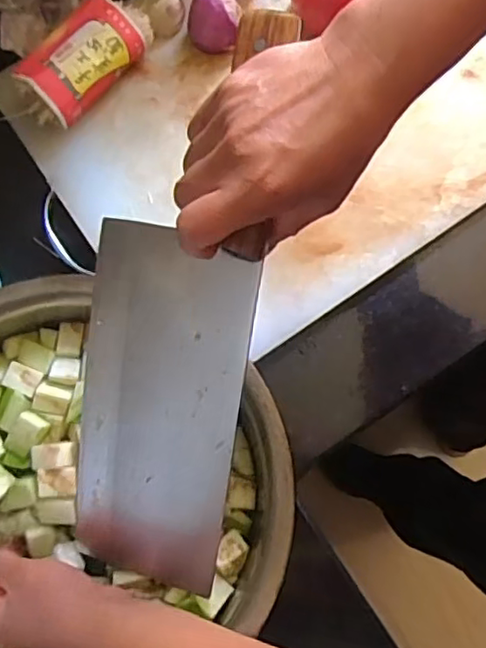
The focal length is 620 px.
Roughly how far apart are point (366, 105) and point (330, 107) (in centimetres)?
1.7

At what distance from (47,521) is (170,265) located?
195mm

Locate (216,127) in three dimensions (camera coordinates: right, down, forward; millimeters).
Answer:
(-13, -95, 302)

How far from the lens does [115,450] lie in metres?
0.396

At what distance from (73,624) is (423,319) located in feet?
1.170

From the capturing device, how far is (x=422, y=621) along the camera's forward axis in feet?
4.201

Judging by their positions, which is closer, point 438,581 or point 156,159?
point 156,159

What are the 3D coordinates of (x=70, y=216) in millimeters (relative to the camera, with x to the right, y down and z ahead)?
(-147, -91, 524)

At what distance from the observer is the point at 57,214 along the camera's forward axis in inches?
20.70

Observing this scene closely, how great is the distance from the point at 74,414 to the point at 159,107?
288mm

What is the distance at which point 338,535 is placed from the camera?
1.406 meters

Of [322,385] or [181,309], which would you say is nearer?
[181,309]

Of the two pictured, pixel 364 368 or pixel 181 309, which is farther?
pixel 364 368

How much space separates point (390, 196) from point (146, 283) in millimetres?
257

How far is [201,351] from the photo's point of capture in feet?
1.198

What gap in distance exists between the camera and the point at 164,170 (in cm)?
53.9

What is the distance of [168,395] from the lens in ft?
1.238

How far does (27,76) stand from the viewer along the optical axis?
506 millimetres

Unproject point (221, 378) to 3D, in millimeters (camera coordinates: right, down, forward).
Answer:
(-13, 32, 363)

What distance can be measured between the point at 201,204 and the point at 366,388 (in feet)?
0.893

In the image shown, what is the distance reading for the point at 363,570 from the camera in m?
1.351

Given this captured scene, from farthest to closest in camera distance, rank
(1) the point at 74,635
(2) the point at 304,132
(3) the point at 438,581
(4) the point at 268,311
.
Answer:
(3) the point at 438,581 → (4) the point at 268,311 → (1) the point at 74,635 → (2) the point at 304,132

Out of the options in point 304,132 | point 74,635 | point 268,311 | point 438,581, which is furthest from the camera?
point 438,581
